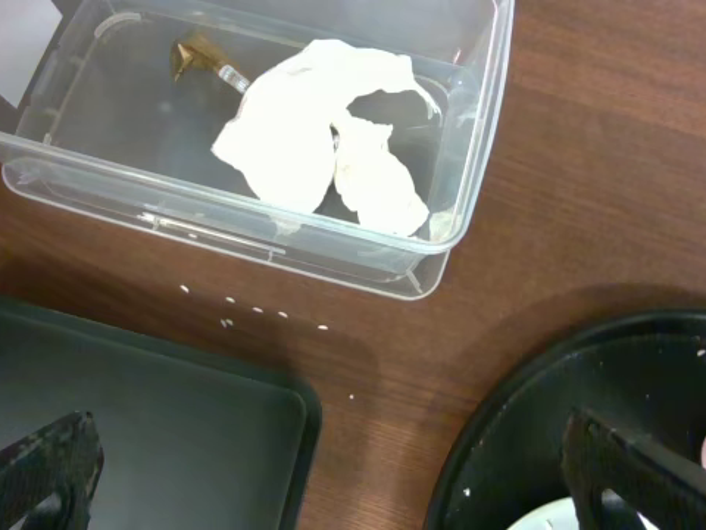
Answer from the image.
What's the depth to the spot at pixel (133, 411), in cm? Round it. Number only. 31
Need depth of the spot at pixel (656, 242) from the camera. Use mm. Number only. 361
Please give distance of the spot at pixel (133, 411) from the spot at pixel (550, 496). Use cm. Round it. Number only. 28
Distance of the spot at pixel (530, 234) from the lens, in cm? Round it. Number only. 36
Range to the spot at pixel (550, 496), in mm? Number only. 307
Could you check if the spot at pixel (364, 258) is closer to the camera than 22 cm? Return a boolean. false
